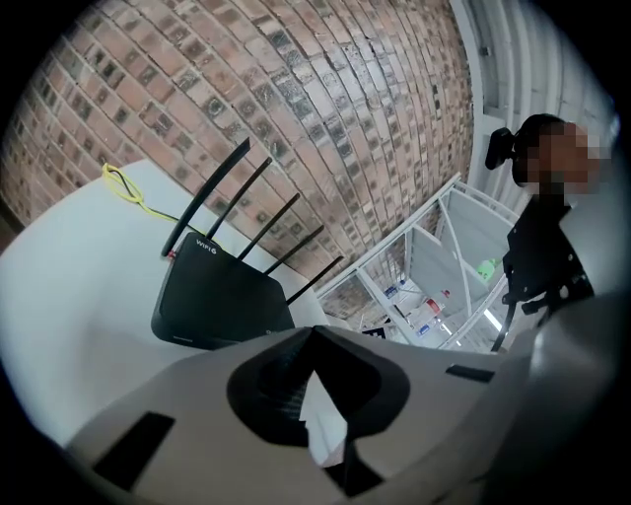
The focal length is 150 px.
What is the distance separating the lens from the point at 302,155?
1.376ft

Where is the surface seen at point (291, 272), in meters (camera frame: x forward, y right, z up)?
(0.673, -0.111, -0.098)

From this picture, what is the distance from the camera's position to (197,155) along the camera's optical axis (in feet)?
0.974

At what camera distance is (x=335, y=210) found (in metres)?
0.609

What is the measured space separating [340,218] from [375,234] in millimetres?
300

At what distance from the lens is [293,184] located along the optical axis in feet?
1.544

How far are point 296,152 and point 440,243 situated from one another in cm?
85.2

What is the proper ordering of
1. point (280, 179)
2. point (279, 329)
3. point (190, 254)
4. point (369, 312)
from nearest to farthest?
point (190, 254), point (279, 329), point (280, 179), point (369, 312)

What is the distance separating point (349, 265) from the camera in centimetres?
92.0

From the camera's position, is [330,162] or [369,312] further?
[369,312]

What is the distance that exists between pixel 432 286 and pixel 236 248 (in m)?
1.426

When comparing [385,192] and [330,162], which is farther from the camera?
[385,192]

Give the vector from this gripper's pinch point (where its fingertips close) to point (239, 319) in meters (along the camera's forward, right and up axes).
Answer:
(0.088, -0.122, -0.049)

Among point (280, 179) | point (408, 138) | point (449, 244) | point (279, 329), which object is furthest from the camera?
point (449, 244)

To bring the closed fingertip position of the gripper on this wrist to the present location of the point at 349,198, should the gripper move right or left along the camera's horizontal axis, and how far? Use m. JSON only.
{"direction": "right", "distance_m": 0.136}

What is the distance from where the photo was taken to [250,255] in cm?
45.8

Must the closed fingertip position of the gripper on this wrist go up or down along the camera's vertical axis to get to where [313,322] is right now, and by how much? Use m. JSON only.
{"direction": "down", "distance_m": 0.204}

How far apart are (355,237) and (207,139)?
728mm

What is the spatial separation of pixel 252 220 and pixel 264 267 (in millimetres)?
169

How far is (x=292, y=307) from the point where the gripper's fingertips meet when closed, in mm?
384

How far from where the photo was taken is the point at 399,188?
68.3 cm

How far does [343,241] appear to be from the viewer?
0.751 metres

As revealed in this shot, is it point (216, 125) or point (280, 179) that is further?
point (280, 179)

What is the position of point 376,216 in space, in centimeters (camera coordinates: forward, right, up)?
(73.7, 31.8, 18.3)

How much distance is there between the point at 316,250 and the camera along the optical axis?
2.328 feet

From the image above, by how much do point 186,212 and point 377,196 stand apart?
71.0 centimetres

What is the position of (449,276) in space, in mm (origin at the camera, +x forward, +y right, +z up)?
(757, 852, -162)
